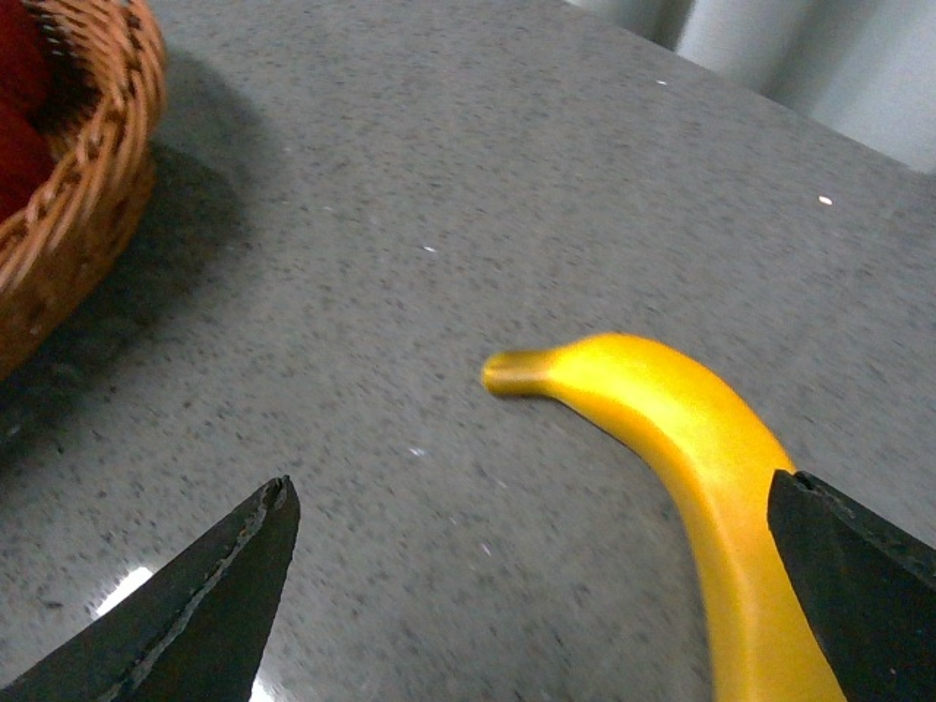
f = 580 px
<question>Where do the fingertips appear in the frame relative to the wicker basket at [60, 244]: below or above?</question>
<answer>below</answer>
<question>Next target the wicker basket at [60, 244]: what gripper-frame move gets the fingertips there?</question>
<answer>14.3 centimetres left, then 0.7 centimetres up, then 10.7 centimetres forward</answer>
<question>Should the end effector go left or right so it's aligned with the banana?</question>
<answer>right</answer>
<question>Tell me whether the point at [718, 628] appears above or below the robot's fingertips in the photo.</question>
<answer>below</answer>
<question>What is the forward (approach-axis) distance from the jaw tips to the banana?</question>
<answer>8.8 centimetres</answer>
